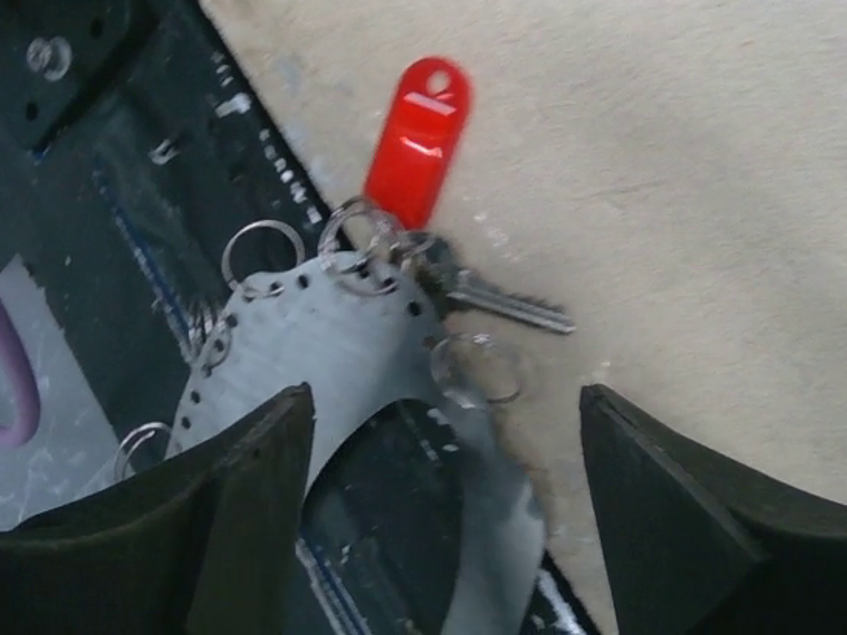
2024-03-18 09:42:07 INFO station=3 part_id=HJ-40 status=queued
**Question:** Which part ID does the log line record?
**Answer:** HJ-40

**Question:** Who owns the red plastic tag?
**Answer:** The photo can't tell us that.

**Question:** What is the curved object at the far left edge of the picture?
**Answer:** It is part of a smooth, rounded purple loop, possibly a handle.

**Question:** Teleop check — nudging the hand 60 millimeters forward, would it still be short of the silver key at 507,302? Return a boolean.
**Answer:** false

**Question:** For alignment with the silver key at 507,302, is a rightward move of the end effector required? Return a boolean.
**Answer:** true

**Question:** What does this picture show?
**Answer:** A gripper's dark fingers reach toward a grey plate with metal rings along its edge, next to a key and a red tag, on a dark, speckled surface beside a beige one.

